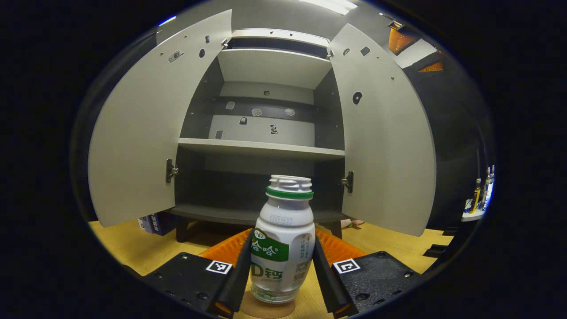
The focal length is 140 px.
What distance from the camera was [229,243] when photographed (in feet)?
0.327

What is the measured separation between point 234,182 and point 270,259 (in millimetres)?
493

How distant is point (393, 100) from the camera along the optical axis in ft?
0.638

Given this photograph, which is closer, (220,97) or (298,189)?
(298,189)

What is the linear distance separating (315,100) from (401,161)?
574 millimetres

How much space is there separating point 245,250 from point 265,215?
40 millimetres

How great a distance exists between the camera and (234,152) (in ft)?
1.398

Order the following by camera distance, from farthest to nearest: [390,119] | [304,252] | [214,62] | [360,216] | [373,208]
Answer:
[214,62] → [360,216] → [373,208] → [390,119] → [304,252]

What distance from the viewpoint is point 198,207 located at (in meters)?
0.333

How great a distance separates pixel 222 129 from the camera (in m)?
0.574

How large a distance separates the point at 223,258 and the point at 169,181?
0.285 m

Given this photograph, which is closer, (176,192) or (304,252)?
(304,252)

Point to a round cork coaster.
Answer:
(266, 309)

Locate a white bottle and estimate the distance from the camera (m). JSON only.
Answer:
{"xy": [283, 248], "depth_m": 0.087}

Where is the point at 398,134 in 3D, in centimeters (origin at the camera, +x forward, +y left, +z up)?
(19.5, -21.9, 5.8)

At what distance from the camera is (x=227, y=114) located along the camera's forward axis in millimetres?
583

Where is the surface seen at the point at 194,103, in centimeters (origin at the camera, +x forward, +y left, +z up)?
(34.1, 27.1, 20.6)

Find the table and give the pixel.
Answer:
(124, 243)

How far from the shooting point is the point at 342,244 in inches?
3.72

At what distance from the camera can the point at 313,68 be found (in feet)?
1.588

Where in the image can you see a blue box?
[155,221]
